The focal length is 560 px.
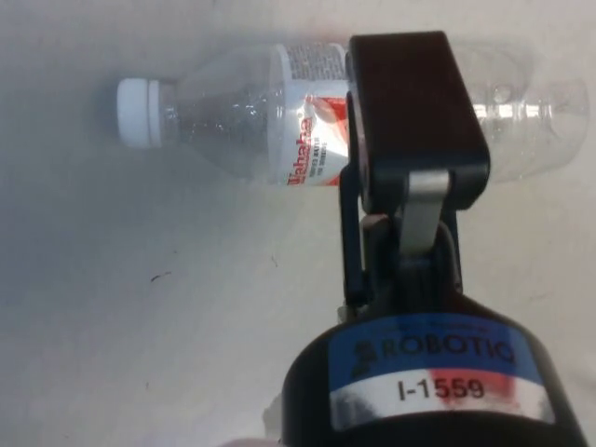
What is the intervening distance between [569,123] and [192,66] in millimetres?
190

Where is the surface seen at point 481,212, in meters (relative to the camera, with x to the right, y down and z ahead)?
(0.126, -0.014, 0.393)

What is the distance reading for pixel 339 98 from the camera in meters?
0.25

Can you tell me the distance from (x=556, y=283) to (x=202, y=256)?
0.928ft

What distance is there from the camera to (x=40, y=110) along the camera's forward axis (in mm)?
295

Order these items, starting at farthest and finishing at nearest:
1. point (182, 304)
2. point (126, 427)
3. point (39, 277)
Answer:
point (126, 427) → point (182, 304) → point (39, 277)

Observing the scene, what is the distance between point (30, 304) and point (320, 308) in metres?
0.20

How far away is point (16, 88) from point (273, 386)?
0.32 meters

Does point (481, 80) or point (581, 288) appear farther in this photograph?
point (581, 288)

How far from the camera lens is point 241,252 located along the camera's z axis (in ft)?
1.26

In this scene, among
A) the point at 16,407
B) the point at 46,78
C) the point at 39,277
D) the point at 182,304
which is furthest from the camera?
the point at 16,407

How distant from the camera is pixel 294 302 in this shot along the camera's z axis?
0.42 meters

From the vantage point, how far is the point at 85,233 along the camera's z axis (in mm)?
352

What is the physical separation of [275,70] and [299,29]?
0.149 ft

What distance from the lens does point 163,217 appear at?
0.35 metres

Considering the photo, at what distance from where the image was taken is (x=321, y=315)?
43.9 centimetres

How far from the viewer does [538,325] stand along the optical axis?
49.3 cm

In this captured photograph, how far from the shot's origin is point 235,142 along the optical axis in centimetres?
26.2

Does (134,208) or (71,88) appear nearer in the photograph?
(71,88)

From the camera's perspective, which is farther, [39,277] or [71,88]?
[39,277]

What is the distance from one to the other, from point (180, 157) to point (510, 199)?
0.22 meters

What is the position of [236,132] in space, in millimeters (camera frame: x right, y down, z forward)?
(-29, -46, 259)

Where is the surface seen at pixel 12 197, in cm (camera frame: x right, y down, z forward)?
(-16.5, -2.0, 32.7)
